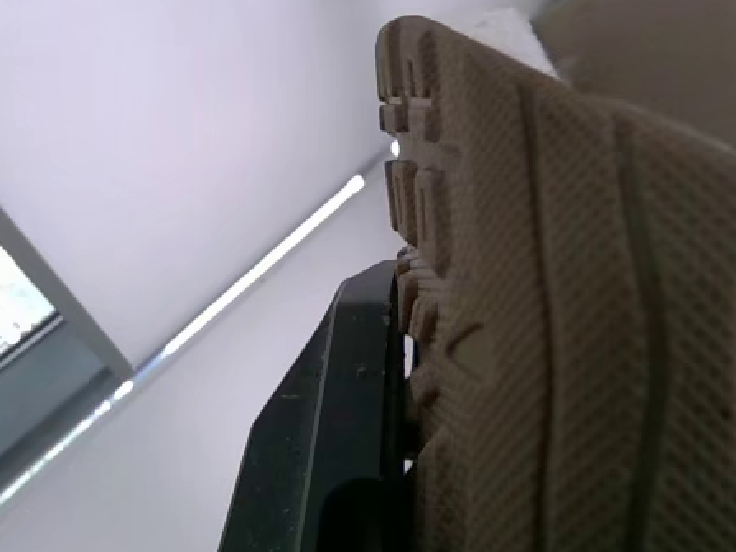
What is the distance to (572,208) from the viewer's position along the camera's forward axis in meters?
0.055

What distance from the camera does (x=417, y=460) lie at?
0.212 feet

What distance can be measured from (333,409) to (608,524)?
1.11 inches

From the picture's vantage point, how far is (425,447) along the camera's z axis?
63 mm

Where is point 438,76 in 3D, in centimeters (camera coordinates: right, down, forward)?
(0.8, -2.1, 6.9)

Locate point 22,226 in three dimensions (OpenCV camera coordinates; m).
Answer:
(-0.478, -0.069, 0.926)

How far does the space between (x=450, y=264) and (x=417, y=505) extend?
23 millimetres

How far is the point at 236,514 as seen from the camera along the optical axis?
0.064m

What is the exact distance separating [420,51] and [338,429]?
1.64 inches

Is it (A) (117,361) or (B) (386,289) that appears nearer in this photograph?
(B) (386,289)

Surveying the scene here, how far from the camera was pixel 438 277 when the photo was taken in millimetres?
67

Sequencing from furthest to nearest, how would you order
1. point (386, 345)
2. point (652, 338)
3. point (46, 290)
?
point (46, 290), point (386, 345), point (652, 338)

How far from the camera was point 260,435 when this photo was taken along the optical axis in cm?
7.0

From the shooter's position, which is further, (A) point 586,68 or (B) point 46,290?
(B) point 46,290

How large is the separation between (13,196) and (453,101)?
969mm

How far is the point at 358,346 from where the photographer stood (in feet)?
0.244

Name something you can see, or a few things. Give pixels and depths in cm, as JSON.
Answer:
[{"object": "large tan shoe", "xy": [618, 330], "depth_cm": 5.2}]

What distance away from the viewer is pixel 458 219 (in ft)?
0.214
